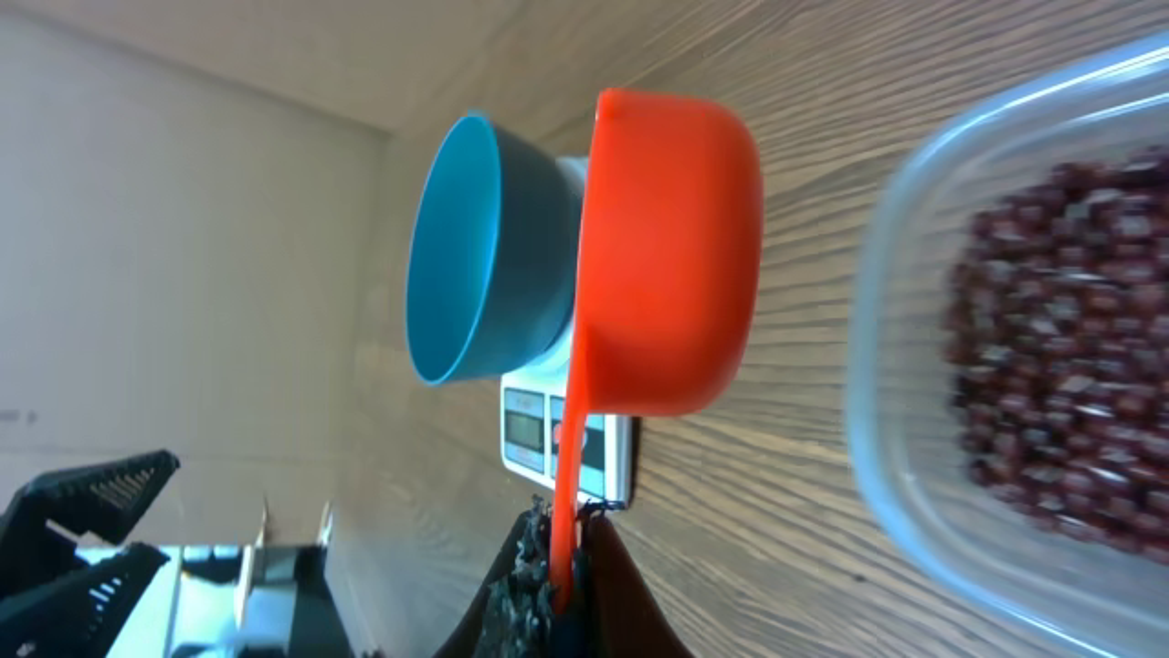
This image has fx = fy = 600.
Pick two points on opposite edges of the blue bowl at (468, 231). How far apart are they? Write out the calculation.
Real span ~ 13.7 cm
Edge pixels: (483, 377), (502, 130)
Apparent span = sqrt((502 - 483)**2 + (377 - 130)**2) = 248 px
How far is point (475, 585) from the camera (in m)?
0.506
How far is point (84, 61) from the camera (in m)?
0.813
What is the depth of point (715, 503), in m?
0.288
